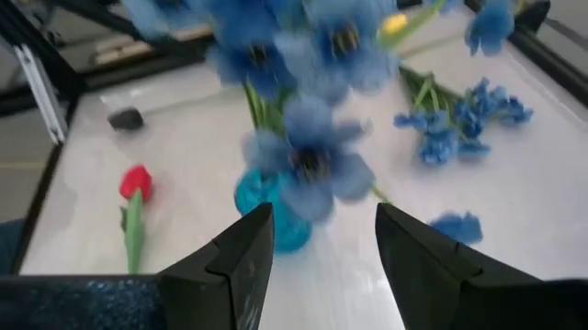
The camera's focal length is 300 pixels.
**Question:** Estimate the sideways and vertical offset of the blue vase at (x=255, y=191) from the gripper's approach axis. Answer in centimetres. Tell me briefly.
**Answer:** Shift 4.7 cm left and 5.2 cm down.

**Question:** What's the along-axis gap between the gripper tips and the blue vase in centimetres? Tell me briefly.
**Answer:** The blue vase is 13.3 cm ahead.

